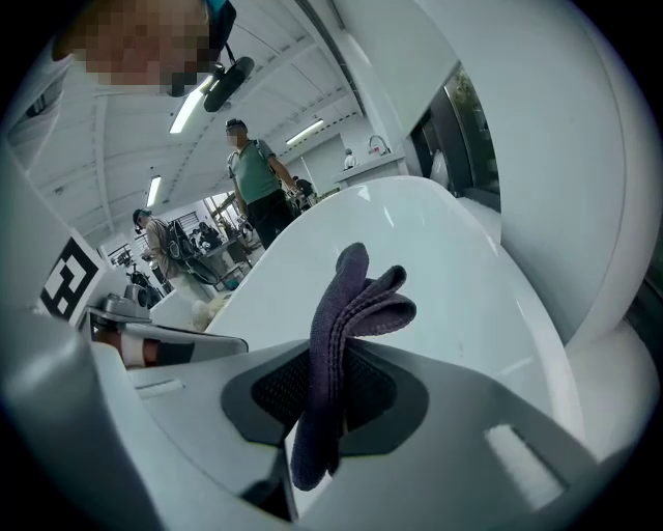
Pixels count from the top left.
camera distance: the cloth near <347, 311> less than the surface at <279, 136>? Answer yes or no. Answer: Yes
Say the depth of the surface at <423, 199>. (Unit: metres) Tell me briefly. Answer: About 0.474 meters.
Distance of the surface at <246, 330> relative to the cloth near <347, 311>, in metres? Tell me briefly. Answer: ~0.446 meters
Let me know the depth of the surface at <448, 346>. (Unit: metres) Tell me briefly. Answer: 0.322 meters or so.
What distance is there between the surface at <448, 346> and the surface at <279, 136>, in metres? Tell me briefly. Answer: Roughly 5.202 meters in a straight line.
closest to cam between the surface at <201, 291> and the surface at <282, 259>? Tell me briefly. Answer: It looks like the surface at <282, 259> is nearer.
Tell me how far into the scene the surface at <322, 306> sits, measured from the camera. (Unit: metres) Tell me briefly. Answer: Close to 0.096 meters.
